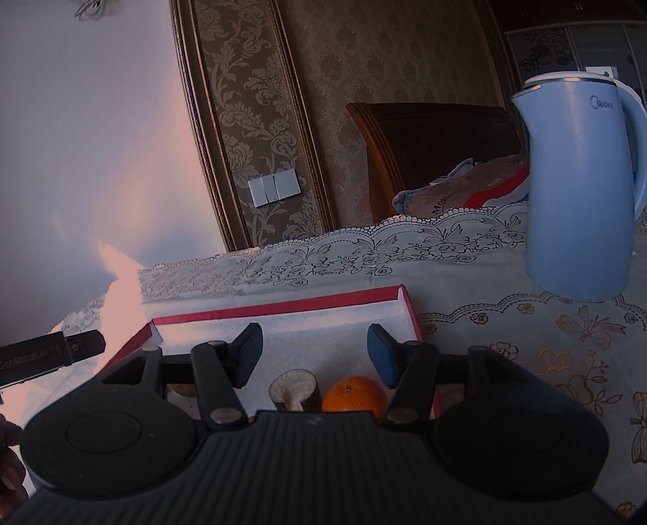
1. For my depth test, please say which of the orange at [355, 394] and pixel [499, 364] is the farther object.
orange at [355, 394]
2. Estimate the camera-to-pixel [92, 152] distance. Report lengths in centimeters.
69.1
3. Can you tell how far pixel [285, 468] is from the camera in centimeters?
4.2
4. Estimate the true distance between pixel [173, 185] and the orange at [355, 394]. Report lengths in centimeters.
85.8
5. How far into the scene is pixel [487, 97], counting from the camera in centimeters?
181.1
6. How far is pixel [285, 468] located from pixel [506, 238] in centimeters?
47.0
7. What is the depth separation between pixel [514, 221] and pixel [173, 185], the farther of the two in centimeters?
38.1
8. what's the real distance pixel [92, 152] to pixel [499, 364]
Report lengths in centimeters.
101.8
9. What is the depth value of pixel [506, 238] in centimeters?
39.7
